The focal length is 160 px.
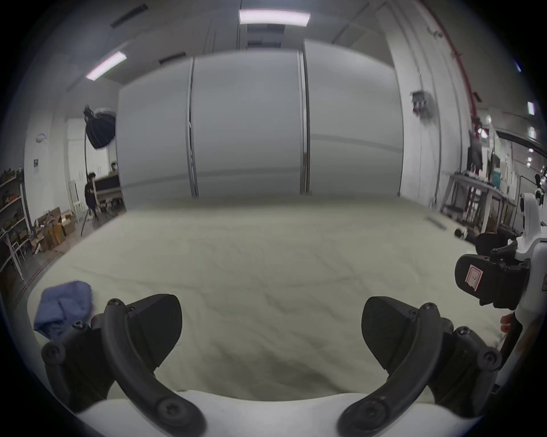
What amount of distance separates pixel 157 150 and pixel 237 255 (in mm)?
1472

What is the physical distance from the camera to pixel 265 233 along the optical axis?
1.688 feet

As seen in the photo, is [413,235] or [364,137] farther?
[364,137]

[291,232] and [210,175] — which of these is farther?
[210,175]

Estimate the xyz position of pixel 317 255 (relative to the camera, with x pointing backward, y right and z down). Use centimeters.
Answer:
(-40.3, 11.4, 9.3)

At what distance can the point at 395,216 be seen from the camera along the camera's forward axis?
641 mm

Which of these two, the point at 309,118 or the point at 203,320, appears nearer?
the point at 203,320

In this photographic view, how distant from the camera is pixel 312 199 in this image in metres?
0.884

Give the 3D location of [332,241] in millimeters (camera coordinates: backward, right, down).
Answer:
(-461, 175, 68)

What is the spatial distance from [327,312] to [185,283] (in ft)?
0.955

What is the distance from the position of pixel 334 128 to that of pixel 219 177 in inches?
44.76

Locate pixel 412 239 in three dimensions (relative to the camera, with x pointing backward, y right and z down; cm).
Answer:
(-43.9, 49.9, 7.5)

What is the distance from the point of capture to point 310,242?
1.517 ft

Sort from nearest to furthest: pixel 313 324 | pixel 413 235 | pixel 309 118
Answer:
1. pixel 313 324
2. pixel 413 235
3. pixel 309 118

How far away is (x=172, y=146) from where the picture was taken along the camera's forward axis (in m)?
1.196

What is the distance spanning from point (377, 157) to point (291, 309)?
5.665ft

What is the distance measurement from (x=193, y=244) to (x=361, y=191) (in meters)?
1.597

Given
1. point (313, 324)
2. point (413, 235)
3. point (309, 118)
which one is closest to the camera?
point (313, 324)

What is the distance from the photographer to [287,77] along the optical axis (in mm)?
1067

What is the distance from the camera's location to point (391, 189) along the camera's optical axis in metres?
1.524

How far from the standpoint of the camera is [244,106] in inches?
45.27

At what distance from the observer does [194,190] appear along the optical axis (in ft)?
4.481

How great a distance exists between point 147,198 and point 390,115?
2735mm
